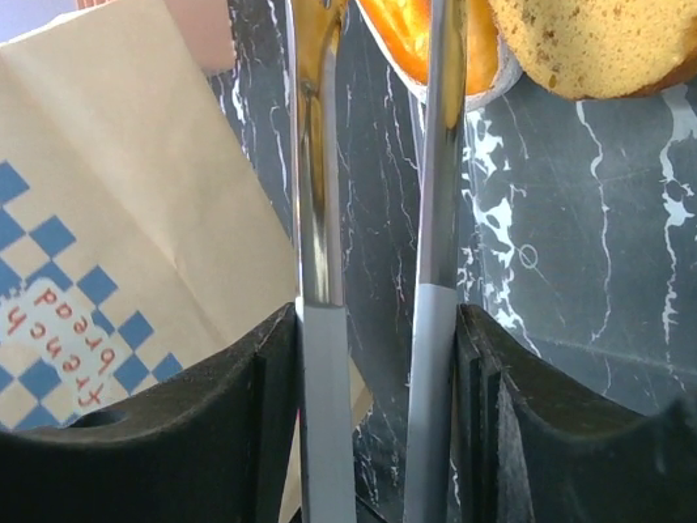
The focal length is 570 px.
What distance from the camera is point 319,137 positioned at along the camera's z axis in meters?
0.128

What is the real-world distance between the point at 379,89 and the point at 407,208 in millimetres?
71

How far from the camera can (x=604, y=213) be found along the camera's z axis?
205 millimetres

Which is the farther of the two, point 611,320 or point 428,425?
point 611,320

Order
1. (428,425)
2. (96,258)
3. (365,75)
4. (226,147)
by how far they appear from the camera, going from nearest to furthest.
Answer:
(428,425), (96,258), (226,147), (365,75)

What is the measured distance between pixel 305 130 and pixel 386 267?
241 mm

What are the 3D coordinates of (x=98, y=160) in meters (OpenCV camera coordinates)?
(-0.102, -0.042, 0.244)

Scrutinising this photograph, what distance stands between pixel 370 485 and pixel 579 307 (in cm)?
29.5

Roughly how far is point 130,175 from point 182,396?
0.615 ft

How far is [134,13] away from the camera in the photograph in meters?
0.258

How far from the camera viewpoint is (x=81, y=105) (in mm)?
241

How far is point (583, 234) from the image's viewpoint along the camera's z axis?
217 mm

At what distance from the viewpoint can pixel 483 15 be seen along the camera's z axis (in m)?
0.194

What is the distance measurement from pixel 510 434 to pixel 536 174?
177mm

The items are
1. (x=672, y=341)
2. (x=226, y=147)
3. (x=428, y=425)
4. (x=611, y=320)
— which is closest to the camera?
(x=428, y=425)

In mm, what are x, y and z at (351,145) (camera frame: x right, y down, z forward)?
(3, -76, 373)

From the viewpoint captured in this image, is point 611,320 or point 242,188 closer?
point 611,320

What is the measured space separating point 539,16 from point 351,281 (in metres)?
0.274

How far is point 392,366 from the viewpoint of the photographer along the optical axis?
0.384 m

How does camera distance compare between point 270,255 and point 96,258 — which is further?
point 270,255

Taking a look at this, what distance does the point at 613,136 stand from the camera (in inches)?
7.69

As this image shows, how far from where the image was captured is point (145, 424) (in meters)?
0.072

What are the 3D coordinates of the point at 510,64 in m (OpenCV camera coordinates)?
(0.061, -0.074, 0.204)
